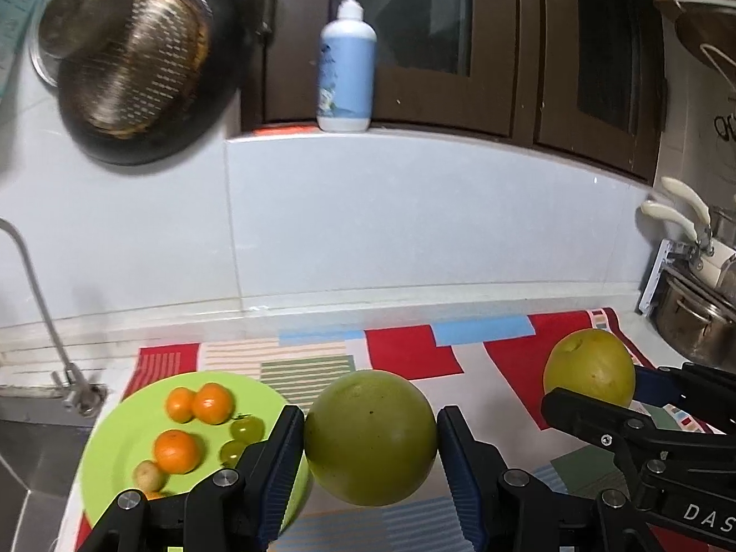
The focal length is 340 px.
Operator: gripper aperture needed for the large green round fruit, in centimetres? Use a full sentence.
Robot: A gripper closing on the large green round fruit needs an opening of about 4.5cm.
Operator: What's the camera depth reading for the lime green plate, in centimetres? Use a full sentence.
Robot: Seen from the camera, the lime green plate lies at a depth of 24.4cm.
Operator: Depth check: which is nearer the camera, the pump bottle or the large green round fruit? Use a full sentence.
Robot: Of the large green round fruit and the pump bottle, the one nearer the lens is the large green round fruit.
